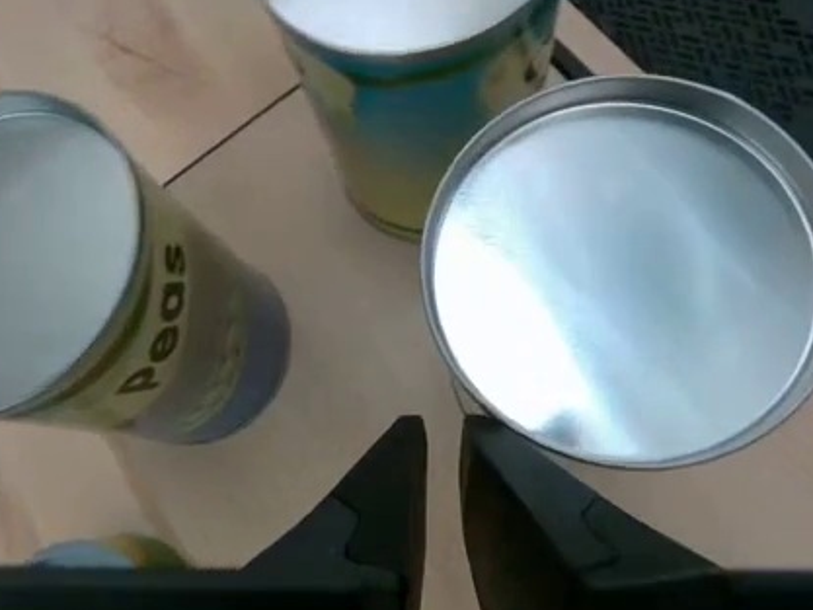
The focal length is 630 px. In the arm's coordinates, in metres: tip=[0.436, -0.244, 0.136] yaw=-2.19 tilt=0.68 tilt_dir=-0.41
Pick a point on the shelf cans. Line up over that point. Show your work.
Shelf cans: at (47, 275)
Spot straight below the gripper: (474, 488)
Gap right in the picture ≈ -0.072 m
Gap up in the picture ≈ 0.030 m
Picture right, in the arm's axes = (cos(yaw), sin(yaw)) = (cos(-2.19), sin(-2.19)) = (-0.580, -0.814)
Picture up, in the arm's axes = (-sin(yaw), cos(yaw)) = (0.814, -0.580)
Move = gap right · picture right + gap up · picture up = -0.072 · (-0.580, -0.814) + 0.030 · (0.814, -0.580) = (0.066, 0.041) m
New position = tip + move = (0.436, -0.244) + (0.066, 0.041) = (0.502, -0.203) m
Length of the move = √(0.066² + 0.041²) = 0.078 m
Already lined up (within 0.02 m)? 0.078 ≥ 0.02, so no
